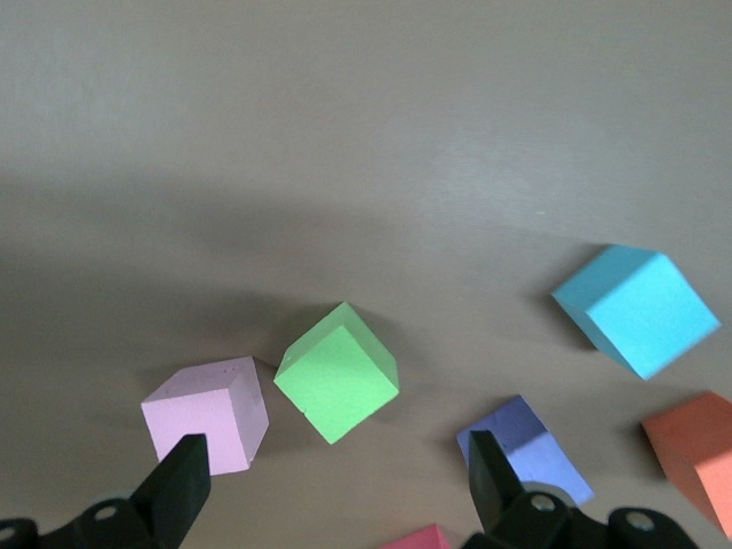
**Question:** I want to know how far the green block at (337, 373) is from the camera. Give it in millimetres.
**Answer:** Looks like 283 millimetres.

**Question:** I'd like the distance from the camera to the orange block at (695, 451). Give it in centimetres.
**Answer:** I'd say 30.1 centimetres.

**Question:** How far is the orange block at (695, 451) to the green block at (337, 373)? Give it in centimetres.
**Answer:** That's roughly 25.1 centimetres.

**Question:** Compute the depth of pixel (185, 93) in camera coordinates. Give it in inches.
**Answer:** About 12.4 inches from the camera.

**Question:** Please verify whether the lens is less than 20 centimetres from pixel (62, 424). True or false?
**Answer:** False

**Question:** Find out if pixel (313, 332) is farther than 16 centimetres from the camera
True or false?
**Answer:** True

